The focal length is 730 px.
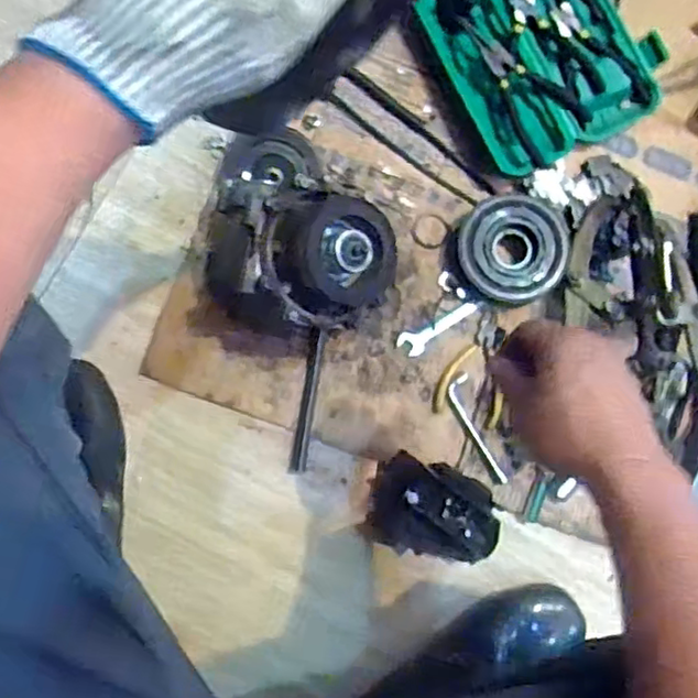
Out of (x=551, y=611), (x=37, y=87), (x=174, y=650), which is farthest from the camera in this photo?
(x=551, y=611)

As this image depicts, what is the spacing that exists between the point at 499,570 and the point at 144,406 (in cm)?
41.0

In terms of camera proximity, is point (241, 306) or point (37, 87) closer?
point (37, 87)

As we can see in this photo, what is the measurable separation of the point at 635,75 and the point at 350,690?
0.705 metres

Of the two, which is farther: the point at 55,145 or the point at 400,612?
the point at 400,612

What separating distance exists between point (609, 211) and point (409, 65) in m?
0.267

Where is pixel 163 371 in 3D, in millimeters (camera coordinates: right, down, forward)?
(-188, 23, 739)

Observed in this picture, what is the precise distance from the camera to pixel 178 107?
26.5 centimetres

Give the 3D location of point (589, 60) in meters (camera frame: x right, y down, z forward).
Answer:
(0.258, -0.310, 0.784)

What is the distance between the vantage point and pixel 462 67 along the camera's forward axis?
0.757m

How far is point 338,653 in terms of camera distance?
750 mm

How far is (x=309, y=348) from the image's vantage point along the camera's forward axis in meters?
0.756

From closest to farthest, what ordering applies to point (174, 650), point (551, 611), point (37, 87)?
point (37, 87), point (174, 650), point (551, 611)

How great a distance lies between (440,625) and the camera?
0.722m

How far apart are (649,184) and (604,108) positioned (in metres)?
0.094

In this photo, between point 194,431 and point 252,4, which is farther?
point 194,431

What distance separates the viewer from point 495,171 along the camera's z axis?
2.528ft

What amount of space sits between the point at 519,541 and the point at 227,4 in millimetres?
648

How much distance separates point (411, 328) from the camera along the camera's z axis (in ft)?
2.501

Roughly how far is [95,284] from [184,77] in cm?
52.3

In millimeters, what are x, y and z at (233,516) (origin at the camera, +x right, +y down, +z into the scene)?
(-117, 171, 745)

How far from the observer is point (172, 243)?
759 mm

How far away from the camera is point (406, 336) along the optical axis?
760 mm
